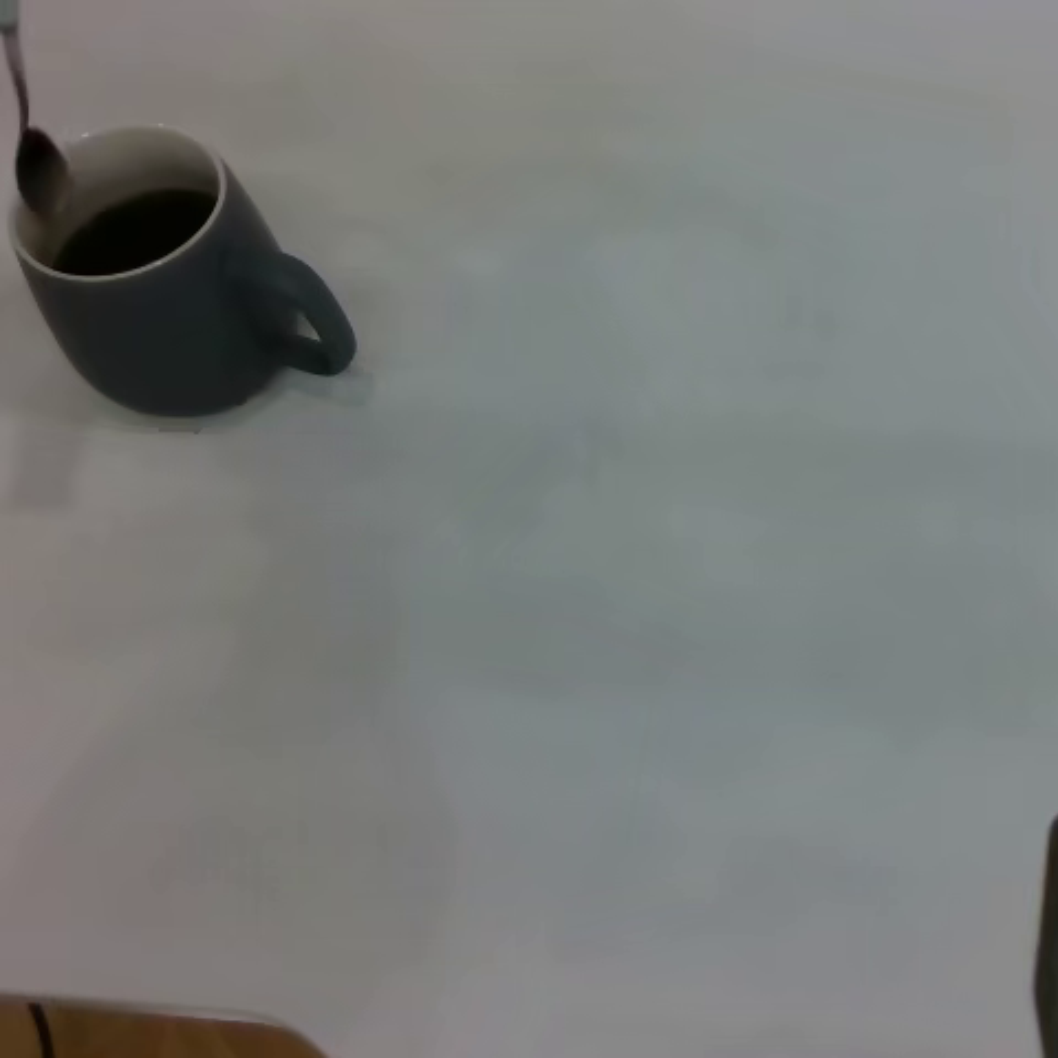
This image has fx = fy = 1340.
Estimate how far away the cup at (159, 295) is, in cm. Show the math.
True span ~ 9.9 cm
Edge pixels: (75, 365), (257, 214)
Span in the image = sqrt((257 - 75)**2 + (365 - 214)**2) = 236 px
Depth = focal length * true span / span in the image = 1340 * 9.9 / 236 = 56.2 cm
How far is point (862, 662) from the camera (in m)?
0.518
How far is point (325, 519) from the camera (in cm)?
55.2
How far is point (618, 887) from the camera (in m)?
0.476
